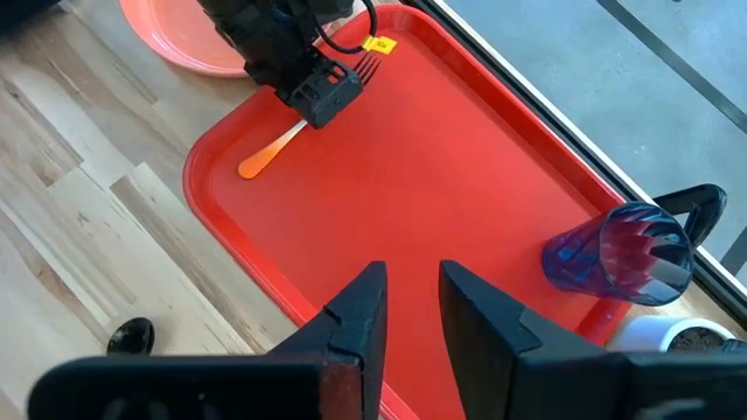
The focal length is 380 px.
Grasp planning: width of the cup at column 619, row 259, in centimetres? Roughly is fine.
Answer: 8
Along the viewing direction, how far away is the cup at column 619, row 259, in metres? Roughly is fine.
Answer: 0.38
